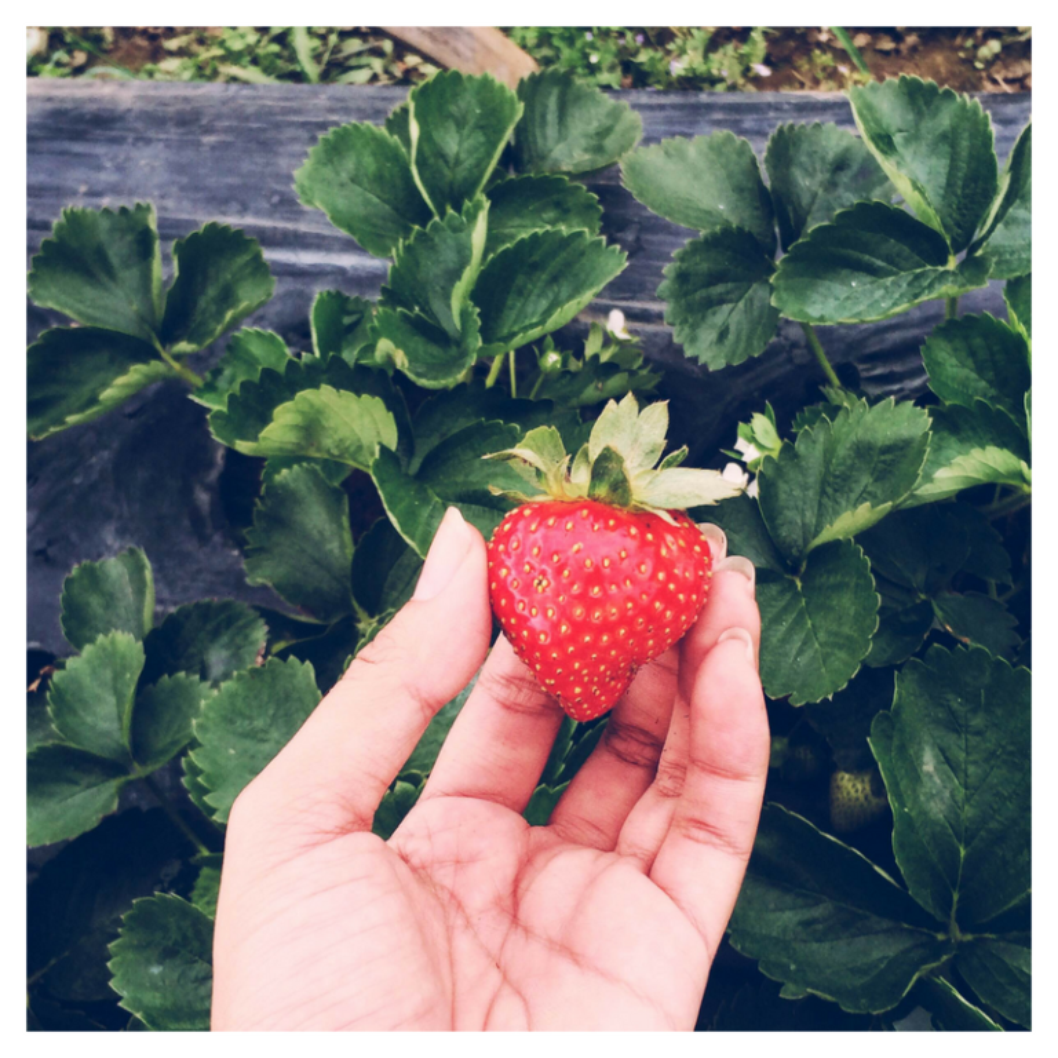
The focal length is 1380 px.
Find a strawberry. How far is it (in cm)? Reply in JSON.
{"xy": [601, 557], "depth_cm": 22.6}
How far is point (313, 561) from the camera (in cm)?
30.1
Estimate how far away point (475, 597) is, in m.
0.232
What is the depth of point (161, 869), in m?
0.305
